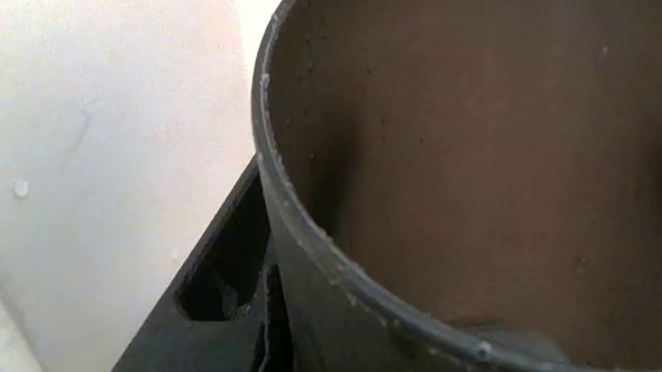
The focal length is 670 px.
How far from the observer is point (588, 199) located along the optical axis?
0.126 metres

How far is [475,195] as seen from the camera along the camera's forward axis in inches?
5.33

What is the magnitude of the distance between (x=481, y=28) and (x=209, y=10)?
2.86 inches

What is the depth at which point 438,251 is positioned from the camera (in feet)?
0.467

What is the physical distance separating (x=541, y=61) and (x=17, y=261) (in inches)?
4.14

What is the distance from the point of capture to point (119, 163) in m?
0.152

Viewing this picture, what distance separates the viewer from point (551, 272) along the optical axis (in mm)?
138

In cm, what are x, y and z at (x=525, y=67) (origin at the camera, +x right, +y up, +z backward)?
(3.6, 2.2, -11.9)

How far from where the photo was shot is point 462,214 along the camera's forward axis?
13.8cm

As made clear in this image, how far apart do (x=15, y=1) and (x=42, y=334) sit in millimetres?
72

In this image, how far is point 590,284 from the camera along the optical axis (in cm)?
13.3

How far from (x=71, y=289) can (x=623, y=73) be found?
0.121m

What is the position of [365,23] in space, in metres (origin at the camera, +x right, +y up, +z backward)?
(0.006, 0.026, -0.108)

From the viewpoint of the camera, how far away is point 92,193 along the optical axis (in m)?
0.149

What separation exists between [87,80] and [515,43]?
8.1 centimetres

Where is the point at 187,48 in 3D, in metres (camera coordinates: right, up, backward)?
(-0.032, 0.031, -0.160)

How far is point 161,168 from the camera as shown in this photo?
6.53 inches

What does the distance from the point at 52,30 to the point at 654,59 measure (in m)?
0.104
